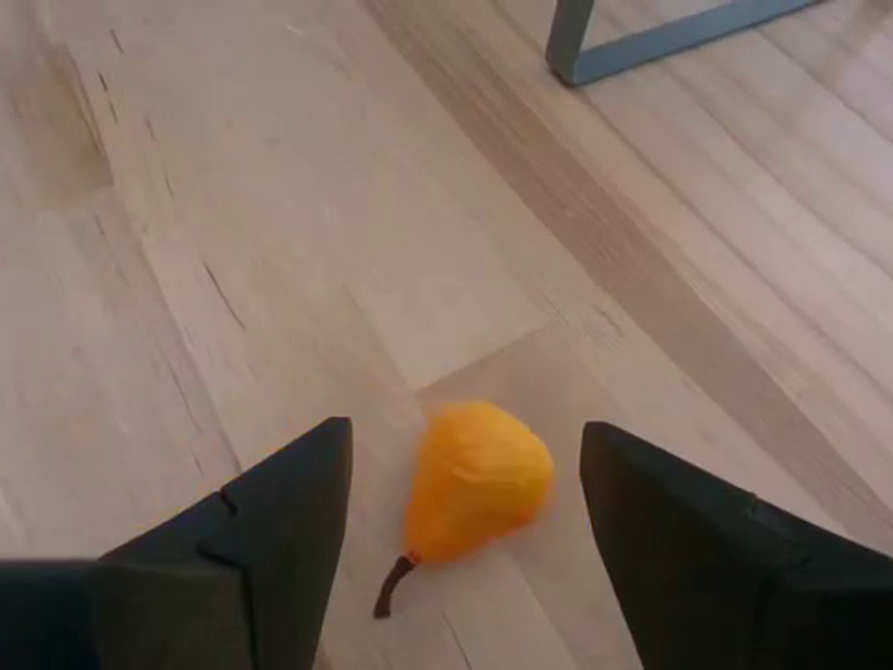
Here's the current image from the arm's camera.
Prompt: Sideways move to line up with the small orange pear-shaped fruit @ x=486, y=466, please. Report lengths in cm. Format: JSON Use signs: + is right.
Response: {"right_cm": 0.2}

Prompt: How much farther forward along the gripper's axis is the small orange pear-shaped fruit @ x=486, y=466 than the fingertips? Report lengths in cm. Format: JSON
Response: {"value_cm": 0.7}

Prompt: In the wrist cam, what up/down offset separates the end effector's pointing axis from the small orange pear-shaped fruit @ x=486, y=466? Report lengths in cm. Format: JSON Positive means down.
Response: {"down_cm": 1.0}

